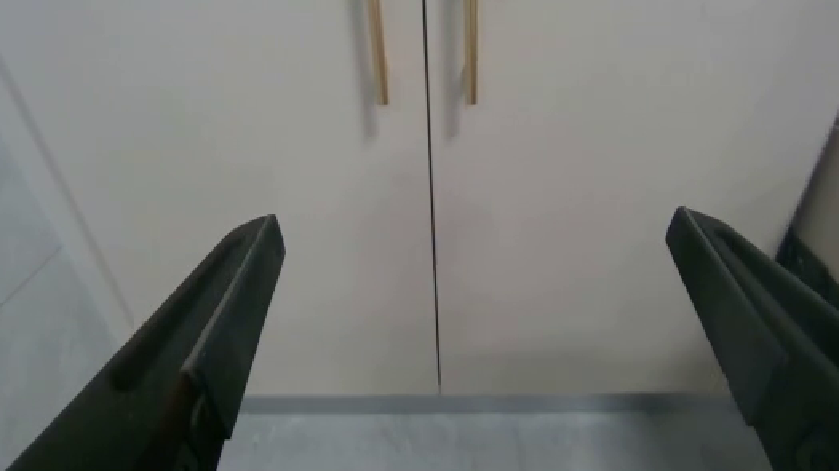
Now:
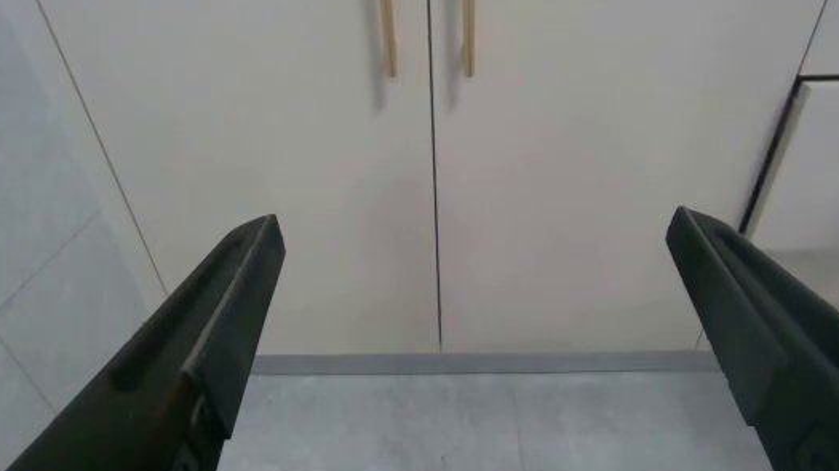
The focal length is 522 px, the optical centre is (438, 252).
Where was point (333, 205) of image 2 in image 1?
[319, 241]
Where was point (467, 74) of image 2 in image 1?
[469, 101]
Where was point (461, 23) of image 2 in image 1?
[461, 43]
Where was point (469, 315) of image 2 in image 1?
[470, 355]
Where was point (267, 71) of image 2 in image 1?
[241, 97]
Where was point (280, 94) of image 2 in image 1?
[257, 123]
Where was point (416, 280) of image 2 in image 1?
[412, 319]
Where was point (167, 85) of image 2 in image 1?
[128, 113]
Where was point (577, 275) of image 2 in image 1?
[589, 315]
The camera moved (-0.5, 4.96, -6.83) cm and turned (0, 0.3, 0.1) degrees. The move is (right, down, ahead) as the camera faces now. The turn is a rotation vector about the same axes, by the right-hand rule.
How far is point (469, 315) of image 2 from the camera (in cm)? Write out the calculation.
Same point in image 1: (470, 355)
Lens distortion: small
Without the rotation = (470, 355) rotated by (0, -0.3, -0.1) degrees = (467, 355)
Shift in y = 355 - 315 = 40 px
Pixels from centre = 355 - 252 = 103 px
Depth = (focal length * move down - pixels from centre * move ahead) / shift = (522 * 4.96 - 103 * (-6.83)) / 40 = (2589.12 - (-703.49)) / 40 = 3292.61 / 40 = 82.3 cm
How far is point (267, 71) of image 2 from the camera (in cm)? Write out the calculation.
Same point in image 1: (241, 97)
Lens distortion: small
Without the rotation = (241, 97) rotated by (0, -0.3, -0.1) degrees = (238, 97)
Shift in x = 238 - 267 = -29 px
Pixels from centre = 238 - 438 = -200 px
Depth = (focal length * move right - pixels from centre * move ahead) / shift = (522 * (-0.5) - (-200) * (-6.83)) / (-29) = (-261 - 1366) / (-29) = -1627 / (-29) = 56.1 cm
